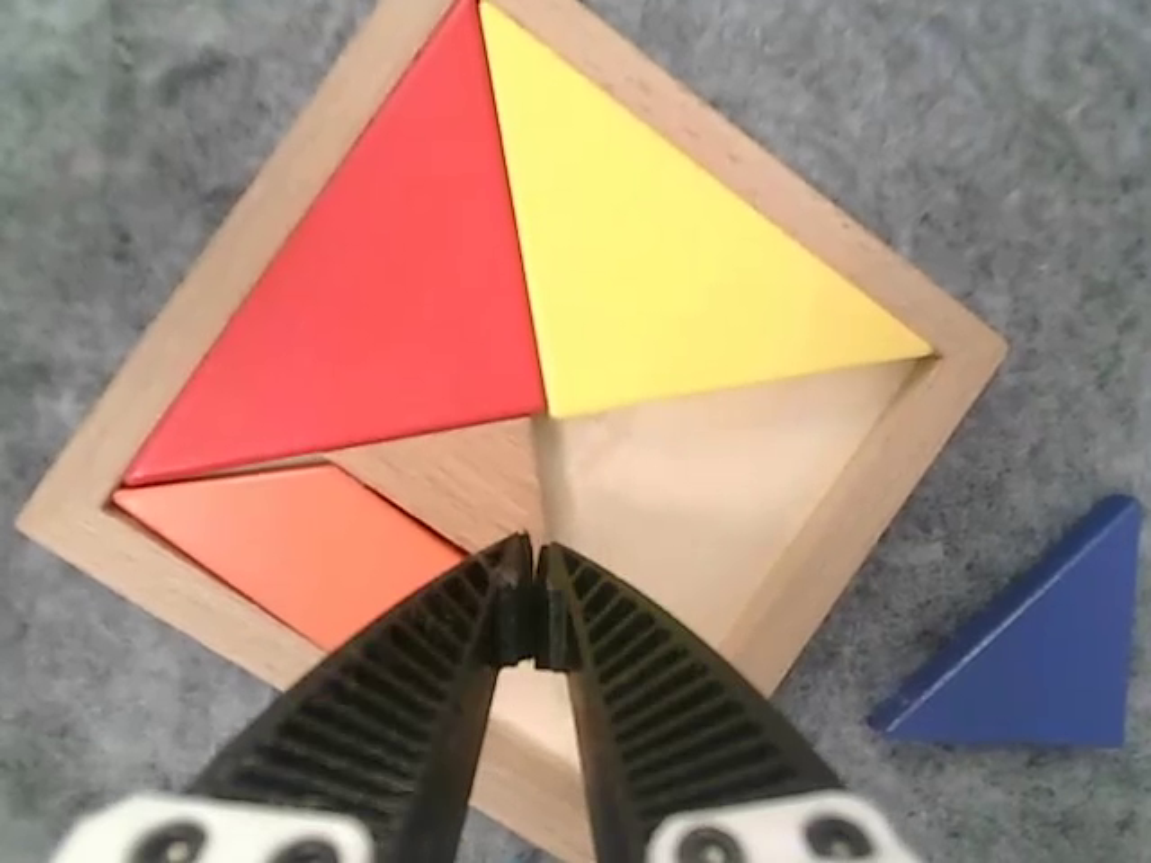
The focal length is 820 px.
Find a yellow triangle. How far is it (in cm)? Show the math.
Position in the image: (669, 292)
Opposite edges: (545, 383), (708, 175)
Size in the image = sqrt((708 - 545)^2 + (383 - 175)^2) = 264 px
True size ≈ 4.7 cm
Distance from the camera = focal length * true size / size in the image = 820 * 4.7 / 264 = 14.6 cm
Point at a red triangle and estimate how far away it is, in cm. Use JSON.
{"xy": [385, 324], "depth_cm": 14.1}
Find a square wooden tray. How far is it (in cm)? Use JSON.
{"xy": [752, 495], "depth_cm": 15.6}
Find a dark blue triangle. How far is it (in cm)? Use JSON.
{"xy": [1036, 669], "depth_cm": 15.5}
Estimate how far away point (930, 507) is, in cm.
16.0
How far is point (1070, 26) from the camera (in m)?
0.16
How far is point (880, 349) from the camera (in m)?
0.15
